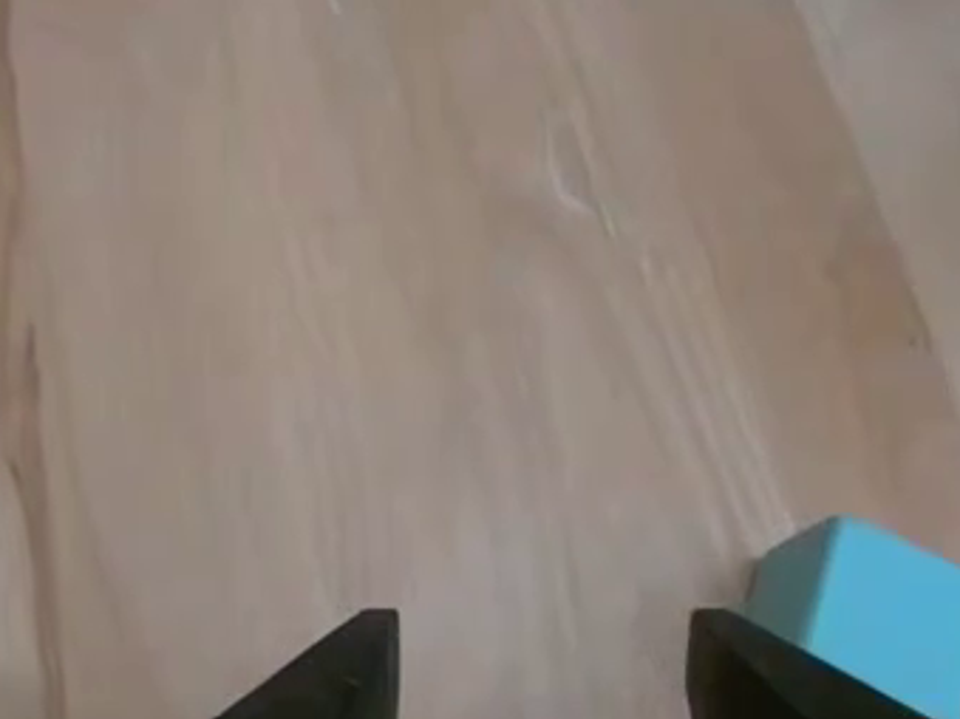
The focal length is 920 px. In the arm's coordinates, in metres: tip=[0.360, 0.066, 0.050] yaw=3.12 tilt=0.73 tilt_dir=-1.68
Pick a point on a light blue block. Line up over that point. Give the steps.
Light blue block: at (862, 595)
Spot straight below the gripper: (488, 703)
Error right in the picture ≈ 0.058 m
Error up in the picture ≈ 0.015 m
Picture right, in the arm's axes = (cos(yaw), sin(yaw)) = (cos(3.12), sin(3.12)) = (-1.000, 0.022)
Picture up, in the arm's axes = (-sin(yaw), cos(yaw)) = (-0.022, -1.000)
Move = error right × picture right + error up × picture up = 0.058 × (-1.000, 0.022) + 0.015 × (-0.022, -1.000) = (-0.058, -0.014) m
Goal = tip + move = (0.360, 0.066) + (-0.058, -0.014) = (0.302, 0.052) m
Distance to move = √((-0.058)² + (-0.014)²) = 0.060 m
Already lined up (within 0.02 m)? 0.060 ≥ 0.02, so no
